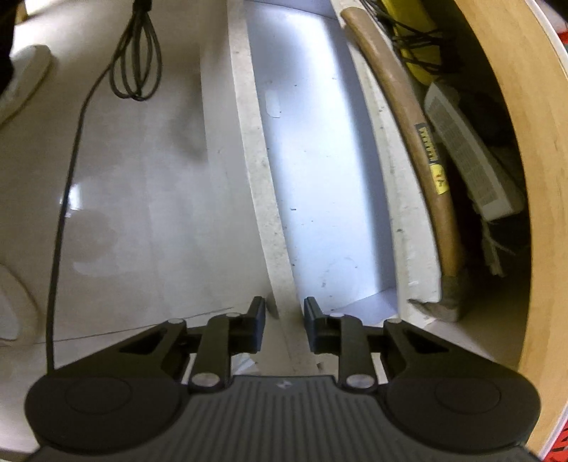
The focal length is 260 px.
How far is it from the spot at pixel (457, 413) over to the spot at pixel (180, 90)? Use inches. 15.8
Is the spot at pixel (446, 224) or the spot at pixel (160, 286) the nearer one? spot at pixel (446, 224)
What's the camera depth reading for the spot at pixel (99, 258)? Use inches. 10.4
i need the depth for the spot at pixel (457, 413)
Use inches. 1.5
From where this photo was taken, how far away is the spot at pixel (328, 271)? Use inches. 10.9
